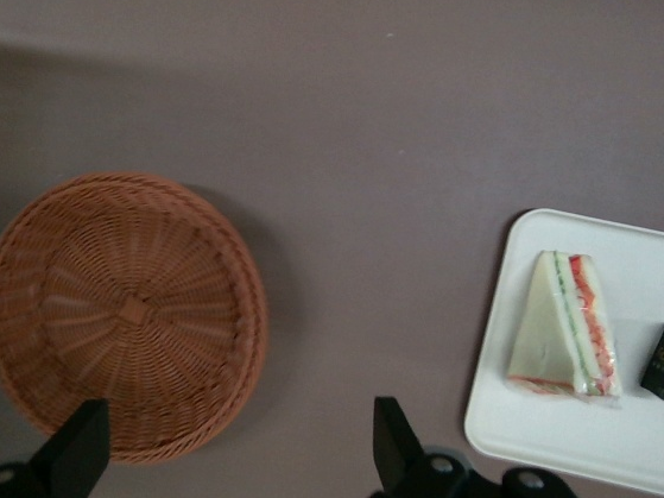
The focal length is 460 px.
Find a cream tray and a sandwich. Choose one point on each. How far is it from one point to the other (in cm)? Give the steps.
Cream tray: pixel (551, 427), depth ≈ 48.3 cm
Sandwich: pixel (564, 326), depth ≈ 45.9 cm
Offset across the image ≈ 11.2 cm
Depth offset = 48.3 - 45.9 = 2.4 cm
Distance = √(offset across the image² + depth offset²) = √(11.2² + 2.4²) = 11.5 cm
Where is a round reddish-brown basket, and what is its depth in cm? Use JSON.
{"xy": [124, 309], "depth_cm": 49.7}
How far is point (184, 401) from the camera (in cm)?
48.4
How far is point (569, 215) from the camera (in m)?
0.474
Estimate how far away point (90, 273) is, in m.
0.498
